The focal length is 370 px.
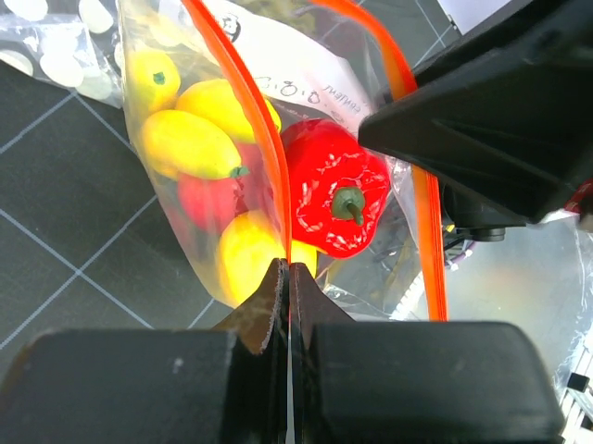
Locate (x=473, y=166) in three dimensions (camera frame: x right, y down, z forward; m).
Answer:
(0.069, -0.023, 0.141)

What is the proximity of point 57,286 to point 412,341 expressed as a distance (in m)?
0.345

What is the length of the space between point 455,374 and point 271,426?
0.048 m

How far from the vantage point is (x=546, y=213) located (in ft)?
0.416

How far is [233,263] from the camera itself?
0.227m

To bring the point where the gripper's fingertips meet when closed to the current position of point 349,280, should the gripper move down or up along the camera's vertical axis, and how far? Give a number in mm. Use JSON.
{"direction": "down", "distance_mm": 49}

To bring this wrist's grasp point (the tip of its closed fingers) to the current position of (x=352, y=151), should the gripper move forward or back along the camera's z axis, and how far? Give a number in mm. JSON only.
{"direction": "forward", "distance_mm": 42}

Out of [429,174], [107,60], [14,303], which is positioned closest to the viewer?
[429,174]

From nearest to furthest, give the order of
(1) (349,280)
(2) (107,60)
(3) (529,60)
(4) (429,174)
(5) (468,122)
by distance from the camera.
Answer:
(3) (529,60)
(5) (468,122)
(4) (429,174)
(2) (107,60)
(1) (349,280)

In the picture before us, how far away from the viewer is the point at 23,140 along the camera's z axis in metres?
0.294

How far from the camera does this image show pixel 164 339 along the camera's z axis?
3.3 cm

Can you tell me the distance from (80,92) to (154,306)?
200 mm

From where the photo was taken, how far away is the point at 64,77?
0.304 meters

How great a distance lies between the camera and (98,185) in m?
0.318

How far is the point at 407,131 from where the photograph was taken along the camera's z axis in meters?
0.144

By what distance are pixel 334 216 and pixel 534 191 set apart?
9.1cm

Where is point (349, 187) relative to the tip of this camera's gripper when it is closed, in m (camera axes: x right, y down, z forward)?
(0.031, -0.038, 0.043)

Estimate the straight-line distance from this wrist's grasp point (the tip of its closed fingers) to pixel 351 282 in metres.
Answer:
0.297

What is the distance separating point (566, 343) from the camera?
0.637 m

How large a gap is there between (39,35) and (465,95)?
0.342 m

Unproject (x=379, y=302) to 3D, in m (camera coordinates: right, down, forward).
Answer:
(0.102, 0.098, 0.451)

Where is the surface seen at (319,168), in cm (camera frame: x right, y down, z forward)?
(1.1, -2.8, 18.7)

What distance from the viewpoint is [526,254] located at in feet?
1.939

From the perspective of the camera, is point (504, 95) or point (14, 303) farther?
point (14, 303)

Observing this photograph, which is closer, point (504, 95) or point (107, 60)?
point (504, 95)

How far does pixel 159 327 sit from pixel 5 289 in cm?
12.5

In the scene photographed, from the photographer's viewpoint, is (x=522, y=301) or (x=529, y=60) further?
(x=522, y=301)
